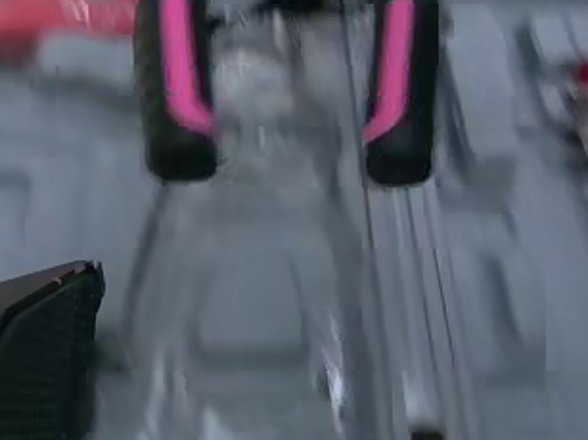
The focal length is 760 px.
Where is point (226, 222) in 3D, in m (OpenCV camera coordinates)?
(-0.018, 0.001, 0.204)

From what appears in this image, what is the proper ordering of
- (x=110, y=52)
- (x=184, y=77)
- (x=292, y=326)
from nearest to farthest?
(x=184, y=77) < (x=292, y=326) < (x=110, y=52)

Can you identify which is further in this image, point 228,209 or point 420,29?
point 228,209

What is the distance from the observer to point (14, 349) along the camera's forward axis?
74mm

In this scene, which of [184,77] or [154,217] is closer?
[184,77]

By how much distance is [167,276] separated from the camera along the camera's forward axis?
0.637ft

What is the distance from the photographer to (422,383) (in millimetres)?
184

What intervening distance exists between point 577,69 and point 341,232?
101mm

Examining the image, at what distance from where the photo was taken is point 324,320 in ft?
0.632

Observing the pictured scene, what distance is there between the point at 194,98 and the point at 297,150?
0.096m

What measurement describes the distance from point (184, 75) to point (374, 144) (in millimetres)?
34

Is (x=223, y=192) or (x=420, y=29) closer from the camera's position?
(x=420, y=29)

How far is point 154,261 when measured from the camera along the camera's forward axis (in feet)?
0.643

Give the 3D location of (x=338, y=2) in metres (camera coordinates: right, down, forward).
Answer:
(0.015, -0.072, 0.251)

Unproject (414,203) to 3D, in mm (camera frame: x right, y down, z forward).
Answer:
(33, -5, 209)

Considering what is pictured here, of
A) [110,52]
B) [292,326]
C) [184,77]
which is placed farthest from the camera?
[110,52]

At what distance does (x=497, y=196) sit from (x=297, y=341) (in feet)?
0.230

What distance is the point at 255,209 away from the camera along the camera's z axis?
207 millimetres

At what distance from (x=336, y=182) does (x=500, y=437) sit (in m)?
0.082

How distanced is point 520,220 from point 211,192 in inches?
3.34

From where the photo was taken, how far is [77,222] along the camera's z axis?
19.9cm

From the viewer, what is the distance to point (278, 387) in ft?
0.600

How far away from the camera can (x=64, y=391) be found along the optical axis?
8.8 cm
